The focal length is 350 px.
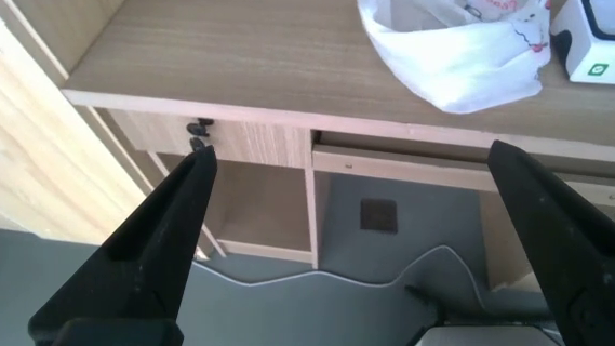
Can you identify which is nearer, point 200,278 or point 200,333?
point 200,333

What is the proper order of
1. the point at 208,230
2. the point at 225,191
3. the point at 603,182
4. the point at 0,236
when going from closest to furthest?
the point at 603,182 < the point at 208,230 < the point at 225,191 < the point at 0,236

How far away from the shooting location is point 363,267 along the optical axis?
104.0cm

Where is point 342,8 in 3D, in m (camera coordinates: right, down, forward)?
(0.054, -0.252, 0.544)

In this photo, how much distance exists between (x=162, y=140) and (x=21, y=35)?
0.661 ft

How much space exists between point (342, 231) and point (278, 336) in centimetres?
34.6

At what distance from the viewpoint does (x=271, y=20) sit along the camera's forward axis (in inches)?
20.78

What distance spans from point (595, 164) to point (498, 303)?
0.63 metres

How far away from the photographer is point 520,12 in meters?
0.42

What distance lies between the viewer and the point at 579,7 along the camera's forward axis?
0.44 m

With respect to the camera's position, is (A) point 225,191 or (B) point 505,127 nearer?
(B) point 505,127

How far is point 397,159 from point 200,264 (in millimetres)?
763

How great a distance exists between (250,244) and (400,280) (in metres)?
0.44

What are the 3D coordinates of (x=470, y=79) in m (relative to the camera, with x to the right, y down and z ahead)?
(0.179, -0.102, 0.384)

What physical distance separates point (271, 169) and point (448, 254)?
58.2 cm

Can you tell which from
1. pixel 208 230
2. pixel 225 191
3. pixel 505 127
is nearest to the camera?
pixel 505 127

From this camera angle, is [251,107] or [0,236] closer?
[251,107]

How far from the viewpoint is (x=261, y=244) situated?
96.2cm

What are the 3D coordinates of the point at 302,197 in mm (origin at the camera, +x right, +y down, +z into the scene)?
(-12, 72, 1029)

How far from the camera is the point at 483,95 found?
40.5 cm

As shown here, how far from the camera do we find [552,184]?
0.325 ft

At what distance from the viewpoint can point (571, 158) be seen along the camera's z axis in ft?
1.56

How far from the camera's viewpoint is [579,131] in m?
0.41
